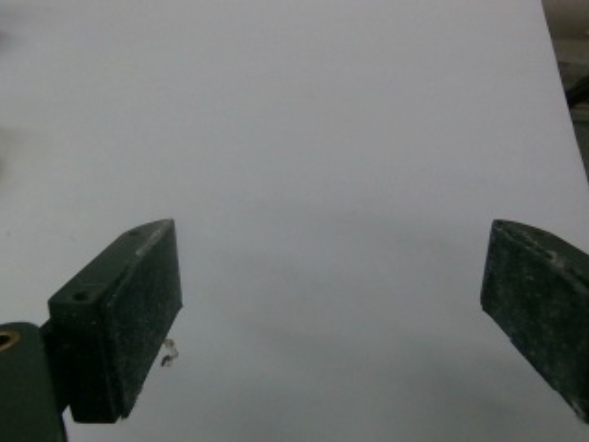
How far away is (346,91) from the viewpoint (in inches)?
8.13

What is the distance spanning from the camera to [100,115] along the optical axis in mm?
215

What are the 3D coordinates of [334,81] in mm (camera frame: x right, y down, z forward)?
(21, -74, 213)

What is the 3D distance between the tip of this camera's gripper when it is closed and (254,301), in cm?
3.9

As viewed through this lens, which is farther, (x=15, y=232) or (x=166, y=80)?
(x=166, y=80)

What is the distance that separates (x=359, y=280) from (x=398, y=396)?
3.9 cm

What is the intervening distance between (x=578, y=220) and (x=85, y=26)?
0.334m

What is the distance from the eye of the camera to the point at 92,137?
0.664 ft

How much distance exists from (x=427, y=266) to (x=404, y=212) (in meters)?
0.024

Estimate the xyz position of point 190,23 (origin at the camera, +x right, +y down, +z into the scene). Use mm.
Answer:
(-73, -139, 280)

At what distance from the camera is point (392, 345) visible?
4.80 inches

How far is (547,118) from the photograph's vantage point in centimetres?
18.3

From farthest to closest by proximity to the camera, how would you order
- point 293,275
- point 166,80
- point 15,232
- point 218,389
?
point 166,80, point 15,232, point 293,275, point 218,389

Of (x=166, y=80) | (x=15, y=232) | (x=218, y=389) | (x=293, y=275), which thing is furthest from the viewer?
(x=166, y=80)

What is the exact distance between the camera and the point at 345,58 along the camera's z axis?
228mm

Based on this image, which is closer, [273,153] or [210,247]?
[210,247]

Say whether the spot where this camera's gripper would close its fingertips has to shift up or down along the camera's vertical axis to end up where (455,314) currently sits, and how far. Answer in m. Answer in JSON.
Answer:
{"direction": "down", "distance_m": 0.023}

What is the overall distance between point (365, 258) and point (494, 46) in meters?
0.163

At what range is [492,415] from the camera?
0.355ft

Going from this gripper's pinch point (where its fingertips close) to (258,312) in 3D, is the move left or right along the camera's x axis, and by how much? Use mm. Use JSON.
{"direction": "left", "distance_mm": 22}

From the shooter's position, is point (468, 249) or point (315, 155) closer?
point (468, 249)

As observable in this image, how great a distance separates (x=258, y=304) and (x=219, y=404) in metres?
0.033

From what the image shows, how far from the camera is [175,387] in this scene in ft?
0.392

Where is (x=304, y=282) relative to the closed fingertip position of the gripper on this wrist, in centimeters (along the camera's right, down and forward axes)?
(-0.7, 1.5, 2.6)

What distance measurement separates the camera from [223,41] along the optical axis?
25.7cm

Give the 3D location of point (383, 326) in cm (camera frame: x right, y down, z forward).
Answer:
(2.8, 3.3, 12.6)

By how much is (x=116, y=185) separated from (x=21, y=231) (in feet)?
0.137
